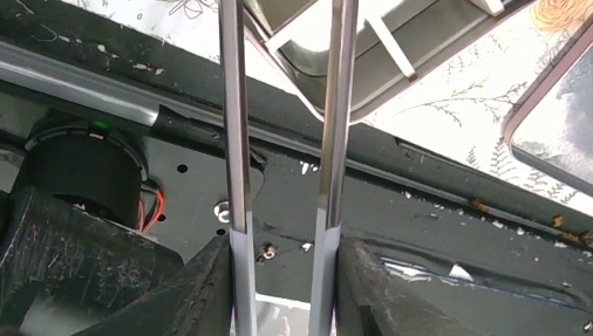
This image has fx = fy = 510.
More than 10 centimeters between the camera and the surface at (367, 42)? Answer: yes
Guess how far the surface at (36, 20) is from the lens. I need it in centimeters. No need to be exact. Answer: It's roughly 26 centimeters from the lens.
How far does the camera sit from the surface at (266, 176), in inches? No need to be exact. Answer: Approximately 13 inches.
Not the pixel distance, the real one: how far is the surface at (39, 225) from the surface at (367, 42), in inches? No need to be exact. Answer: Close to 7 inches.
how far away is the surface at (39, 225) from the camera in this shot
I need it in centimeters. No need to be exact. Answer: It's about 17 centimeters away.
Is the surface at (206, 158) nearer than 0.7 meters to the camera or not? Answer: yes
